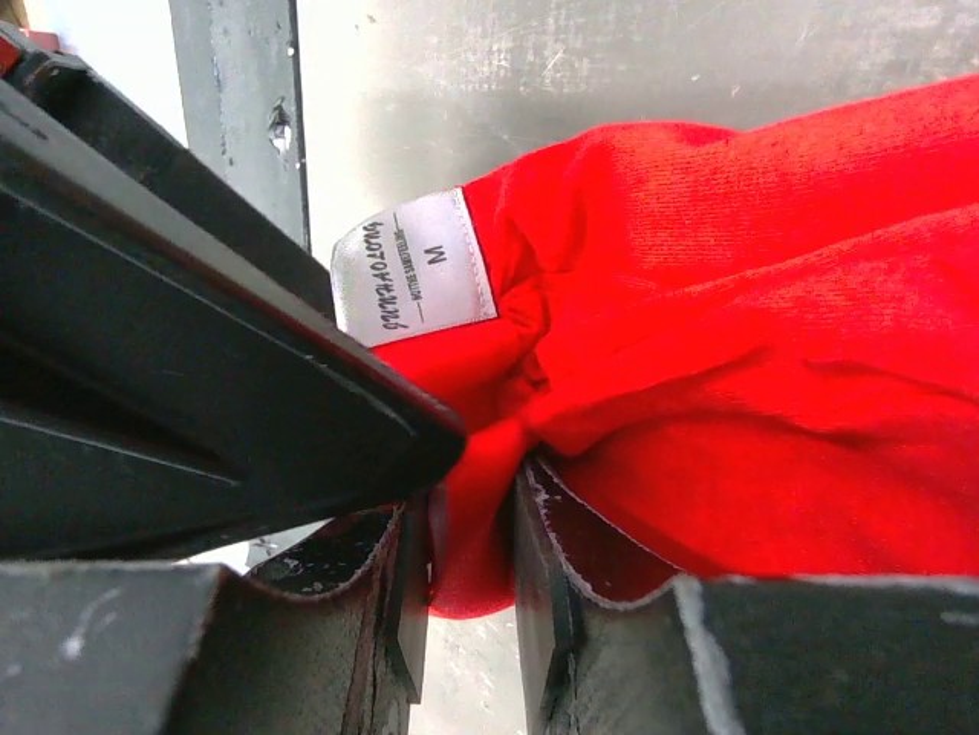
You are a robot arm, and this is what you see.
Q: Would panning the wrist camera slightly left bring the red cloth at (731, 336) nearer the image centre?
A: no
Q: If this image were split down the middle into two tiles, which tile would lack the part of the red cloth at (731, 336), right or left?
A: left
